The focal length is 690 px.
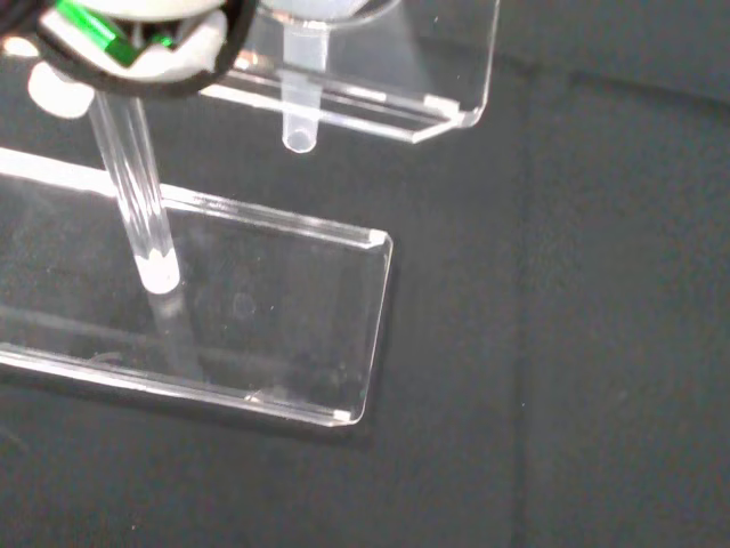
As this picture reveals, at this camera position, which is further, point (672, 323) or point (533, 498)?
point (672, 323)

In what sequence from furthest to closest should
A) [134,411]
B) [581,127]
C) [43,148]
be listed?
[581,127] → [43,148] → [134,411]

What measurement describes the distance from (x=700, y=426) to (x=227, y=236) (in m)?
0.236

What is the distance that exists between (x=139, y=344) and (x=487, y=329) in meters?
0.157

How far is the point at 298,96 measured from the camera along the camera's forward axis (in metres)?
0.142

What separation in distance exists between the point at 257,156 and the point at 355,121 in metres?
0.221

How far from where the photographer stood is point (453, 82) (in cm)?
14.3

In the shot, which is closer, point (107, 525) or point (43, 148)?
point (107, 525)

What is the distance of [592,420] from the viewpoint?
1.035 ft

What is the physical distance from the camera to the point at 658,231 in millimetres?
371

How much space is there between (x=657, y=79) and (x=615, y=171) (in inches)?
3.25

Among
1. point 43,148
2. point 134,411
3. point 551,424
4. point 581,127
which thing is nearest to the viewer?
point 134,411

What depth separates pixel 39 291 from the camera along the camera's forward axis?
0.998 feet

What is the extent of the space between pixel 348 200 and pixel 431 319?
0.075 metres

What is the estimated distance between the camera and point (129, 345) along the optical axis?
0.981ft

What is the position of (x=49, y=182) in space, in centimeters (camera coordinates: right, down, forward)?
(-15.0, -4.4, 33.0)

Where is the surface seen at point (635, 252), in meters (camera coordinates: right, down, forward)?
(0.138, -0.012, 0.363)

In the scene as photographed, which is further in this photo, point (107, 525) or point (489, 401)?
point (489, 401)

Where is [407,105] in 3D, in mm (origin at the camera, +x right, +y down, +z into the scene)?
(8, -34, 141)

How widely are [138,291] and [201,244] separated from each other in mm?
36

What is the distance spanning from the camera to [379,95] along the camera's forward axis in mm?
140

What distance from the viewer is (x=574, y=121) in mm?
399

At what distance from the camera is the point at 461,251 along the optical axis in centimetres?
34.7
